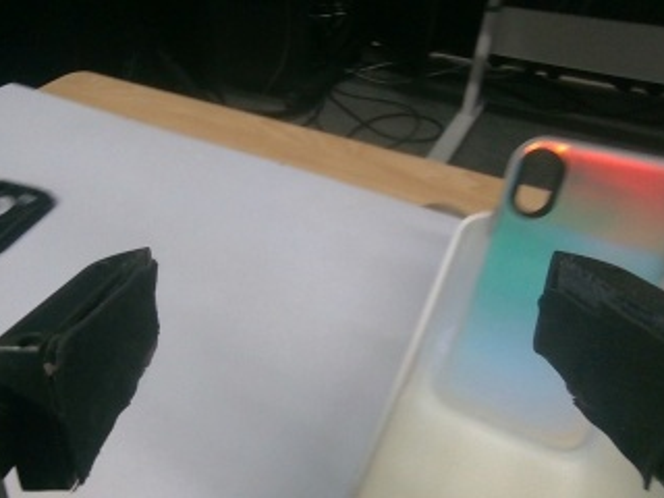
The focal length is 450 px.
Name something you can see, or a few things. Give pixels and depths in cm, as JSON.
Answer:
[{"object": "case", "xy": [588, 239], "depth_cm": 21.0}, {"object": "bin", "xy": [474, 445], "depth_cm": 24.3}]

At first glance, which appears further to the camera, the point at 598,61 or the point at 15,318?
the point at 598,61

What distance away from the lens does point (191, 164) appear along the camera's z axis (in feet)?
1.36

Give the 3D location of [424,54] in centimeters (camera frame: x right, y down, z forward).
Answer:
(32.3, -68.7, 161.7)

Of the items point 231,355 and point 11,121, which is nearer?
point 231,355

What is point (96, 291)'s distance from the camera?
72 mm

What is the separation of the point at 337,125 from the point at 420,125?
303 millimetres

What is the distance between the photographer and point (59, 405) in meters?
0.06

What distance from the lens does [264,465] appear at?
23.1 cm

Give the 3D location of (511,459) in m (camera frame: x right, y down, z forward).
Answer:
(0.092, 0.109, 0.239)

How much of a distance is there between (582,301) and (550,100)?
6.492 feet

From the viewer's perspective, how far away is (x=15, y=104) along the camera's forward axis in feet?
1.60

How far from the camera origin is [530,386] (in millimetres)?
243

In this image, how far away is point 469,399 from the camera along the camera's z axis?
0.837 feet

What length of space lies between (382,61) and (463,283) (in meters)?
1.98

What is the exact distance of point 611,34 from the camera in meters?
1.33

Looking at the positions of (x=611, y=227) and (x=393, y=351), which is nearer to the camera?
(x=611, y=227)

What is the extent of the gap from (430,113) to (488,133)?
0.23 metres
